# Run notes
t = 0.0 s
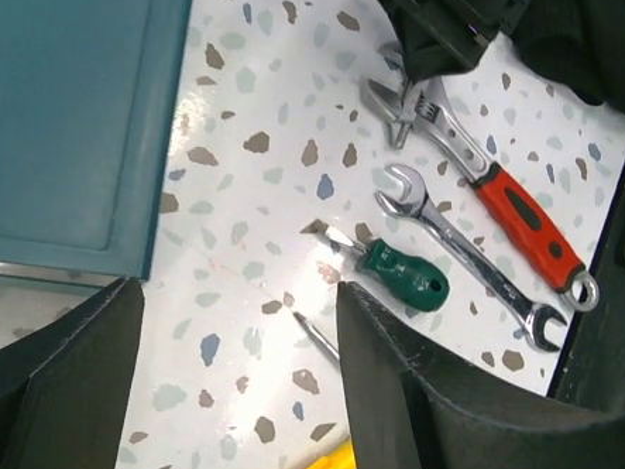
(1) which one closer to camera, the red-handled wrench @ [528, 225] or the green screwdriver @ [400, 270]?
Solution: The green screwdriver
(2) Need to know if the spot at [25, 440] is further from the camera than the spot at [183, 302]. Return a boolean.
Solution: False
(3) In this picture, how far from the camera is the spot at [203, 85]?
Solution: 37.1 centimeters
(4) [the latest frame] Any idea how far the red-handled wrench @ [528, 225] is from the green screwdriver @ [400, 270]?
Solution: 12.2 centimeters
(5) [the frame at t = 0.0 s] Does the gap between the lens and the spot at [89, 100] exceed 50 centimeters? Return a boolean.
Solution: False
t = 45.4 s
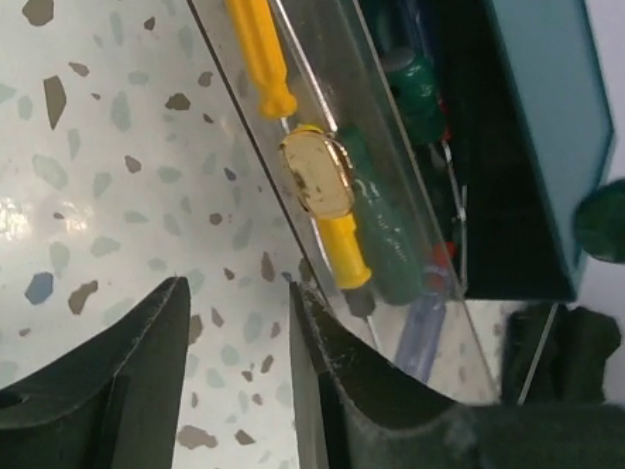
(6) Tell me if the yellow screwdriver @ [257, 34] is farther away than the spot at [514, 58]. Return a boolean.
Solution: False
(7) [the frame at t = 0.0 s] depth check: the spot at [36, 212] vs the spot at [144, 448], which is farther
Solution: The spot at [144, 448]
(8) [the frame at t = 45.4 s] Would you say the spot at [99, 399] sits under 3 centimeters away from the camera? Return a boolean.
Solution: False
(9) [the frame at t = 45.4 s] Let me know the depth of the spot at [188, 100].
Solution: 32.4 centimeters
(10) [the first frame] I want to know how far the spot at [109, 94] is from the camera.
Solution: 18.8 centimeters
